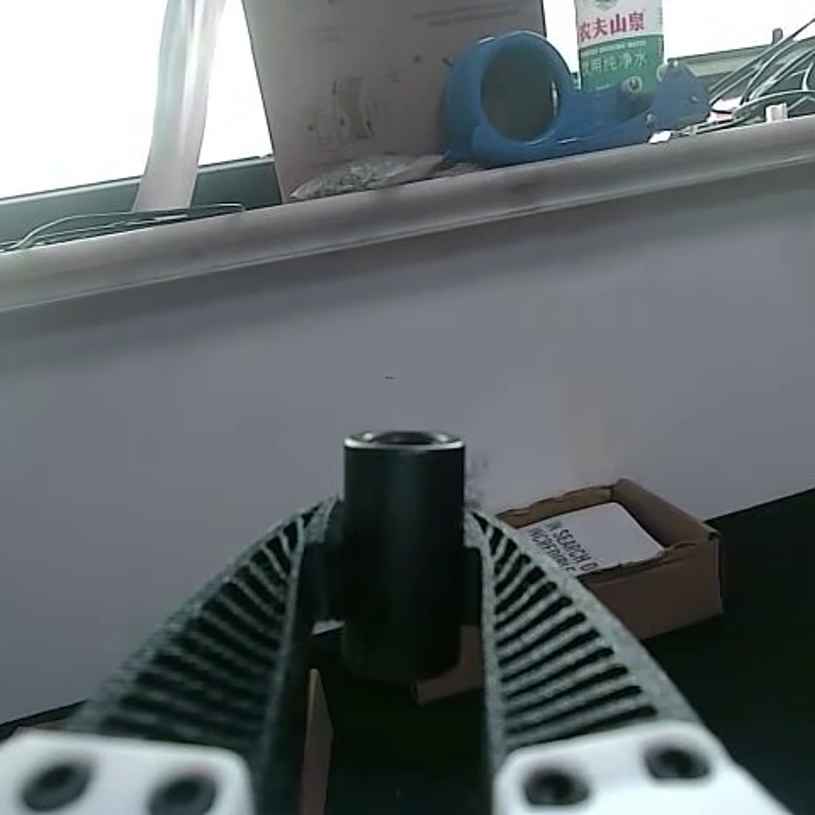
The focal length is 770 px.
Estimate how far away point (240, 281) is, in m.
0.468
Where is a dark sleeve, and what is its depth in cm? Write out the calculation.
Location: (403, 486)
Edge pixels: (390, 681), (409, 432)
Size in the image = √((409 - 390)² + (681 - 432)²) = 250 px
Actual size ≈ 4.1 cm
Distance = focal length × actual size / size in the image = 770 × 4.1 / 250 = 12.6 cm
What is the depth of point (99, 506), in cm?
47.9
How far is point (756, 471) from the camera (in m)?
0.576
